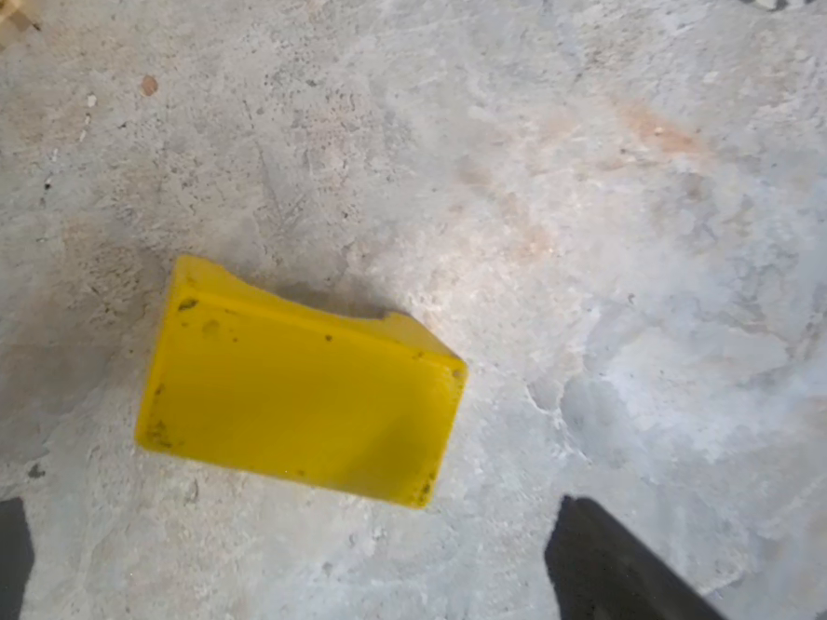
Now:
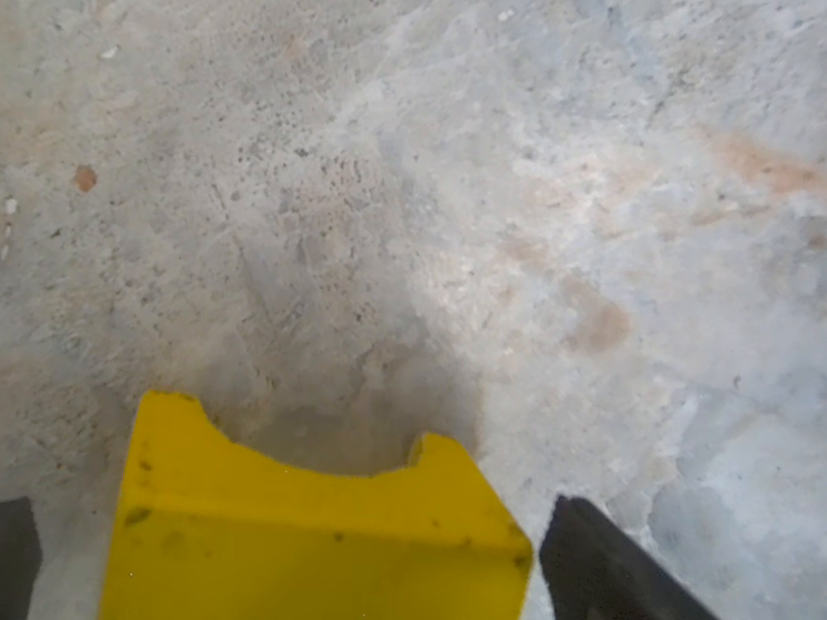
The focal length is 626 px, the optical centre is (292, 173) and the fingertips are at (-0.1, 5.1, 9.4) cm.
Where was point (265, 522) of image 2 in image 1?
[278, 322]
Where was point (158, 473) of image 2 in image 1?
[200, 283]
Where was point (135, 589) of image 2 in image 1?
[180, 360]
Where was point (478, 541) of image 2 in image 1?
[428, 354]
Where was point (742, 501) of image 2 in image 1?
[633, 395]
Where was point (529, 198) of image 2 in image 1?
[479, 136]
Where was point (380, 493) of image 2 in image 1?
[358, 326]
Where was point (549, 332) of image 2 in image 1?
[489, 243]
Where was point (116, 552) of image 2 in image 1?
[168, 331]
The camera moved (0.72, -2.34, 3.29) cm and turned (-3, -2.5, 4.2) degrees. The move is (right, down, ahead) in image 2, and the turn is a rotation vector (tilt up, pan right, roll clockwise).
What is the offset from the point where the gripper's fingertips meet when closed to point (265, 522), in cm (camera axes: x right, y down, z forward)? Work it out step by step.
Same point in image 1: (278, 322)
Lens distortion: small
Without the rotation = (278, 322) rotated by (3, 2.5, -4.2) degrees = (315, 287)
Shift in y = 287 - 522 = -235 px
Pixels from centre = 287 - 173 = 114 px
Depth = (focal length * move down - pixels from centre * move ahead) / shift = (626 * (-2.34) - 114 * 3.29) / (-235) = (-1464.84 - 375.06) / (-235) = -1839.9 / (-235) = 7.8 cm
Right of the camera: about -0.3 cm
Down from the camera: about 4.1 cm
Offset = (right, down, depth) - fingertips = (-0.3, 4.1, 7.8) - (-0.1, 5.1, 9.4) = (-0.2, -1.0, -1.6) cm
Between the fingers? maybe
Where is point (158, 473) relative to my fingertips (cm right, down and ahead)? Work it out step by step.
Same point in image 1: (200, 283)
Lens distortion: small
Without the rotation = (200, 283) rotated by (3, 2.5, -4.2) degrees = (235, 254)
Shift in y = 254 - 473 = -219 px
Pixels from centre = 254 - 173 = 81 px
Depth = (focal length * move down - pixels from centre * move ahead) / shift = (626 * (-2.34) - 81 * 3.29) / (-219) = (-1464.84 - 266.49) / (-219) = -1731.33 / (-219) = 7.9 cm
Right of the camera: about -1.7 cm
Down from the camera: about 3.5 cm
Offset = (right, down, depth) - fingertips = (-1.7, 3.5, 7.9) - (-0.1, 5.1, 9.4) = (-1.6, -1.6, -1.5) cm
Between the fingers? no
